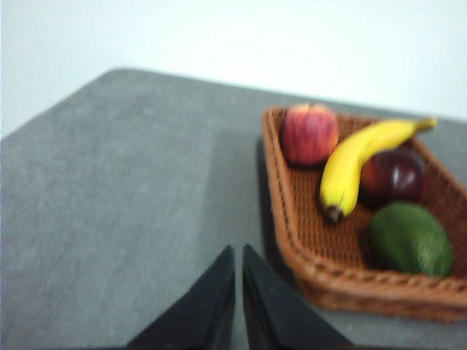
Q: Suppose you skip the avocado except when it is nearer the camera than the red apple. Do you skip the avocado?
A: no
Q: If the true camera distance of the red apple were mistakenly recorded as the distance of the avocado, would the recorded value for the avocado be too high or too low?
A: too high
Q: A tray lid slides in from the camera's right side. Which is hidden first: the dark maroon round fruit at column 393, row 176 or the red apple?
A: the dark maroon round fruit
Q: If I'm looking into the lens and want the avocado moved next to the red apple, do I move it to my left or right?
A: right
Q: If this photo were flipped upside down, would the yellow banana appear above the avocado?
A: no
Q: To tow the yellow banana toward the nearer side edge of the picture, do you pull it left?
A: no
